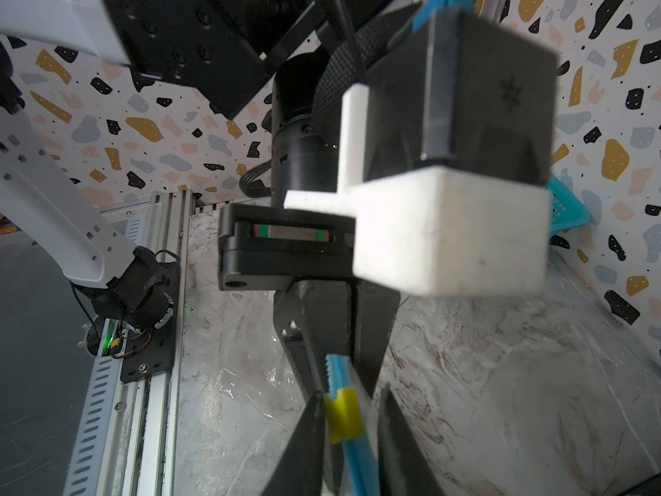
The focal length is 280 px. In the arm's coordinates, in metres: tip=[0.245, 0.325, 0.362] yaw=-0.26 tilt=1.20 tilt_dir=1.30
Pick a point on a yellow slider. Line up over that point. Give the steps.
Yellow slider: pixel (343, 413)
Going straight down, the gripper lands at: (345, 484)
Offset right in the picture ≈ -0.003 m
Offset up in the picture ≈ -0.004 m
Picture right, in the arm's axes = (cos(yaw), sin(yaw)) = (cos(-0.26), sin(-0.26)) = (0.966, -0.257)
Picture up, in the arm's axes = (-sin(yaw), cos(yaw)) = (0.257, 0.966)
Move = offset right × picture right + offset up × picture up = -0.003 × (0.966, -0.257) + (-0.004) × (0.257, 0.966) = (-0.004, -0.003) m
Goal = tip + move = (0.245, 0.325) + (-0.004, -0.003) = (0.241, 0.322) m
Length of the move = √((-0.004)² + (-0.003)²) = 0.005 m
Lined up already (within 0.02 m)? 0.005 < 0.02, so yes
